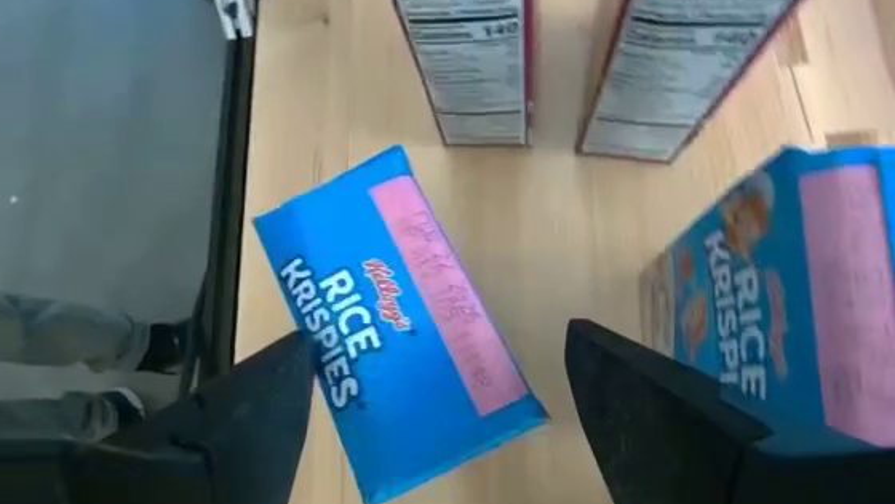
<question>Am I to the right of the light blue cereal box at (769, 292), meaning I should slide left? True or false?</question>
<answer>False.</answer>
<question>In the image from the wrist camera, what shift lines the gripper up on the pink Raisin Bran box at (464, 4)?</question>
<answer>Right by 0.010 meters; up by 0.071 meters.</answer>
<question>how far do I still have to push forward to be even with the pink Raisin Bran box at (464, 4)</question>
<answer>About 0.071 meters.</answer>
<question>How far into the scene is the light blue cereal box at (769, 292), counting from the camera?</question>
<answer>About 0.110 meters.</answer>
<question>To aim straight at the light blue cereal box at (769, 292), how far up or down in the gripper's frame should the gripper travel?</question>
<answer>Up by 0.009 meters.</answer>
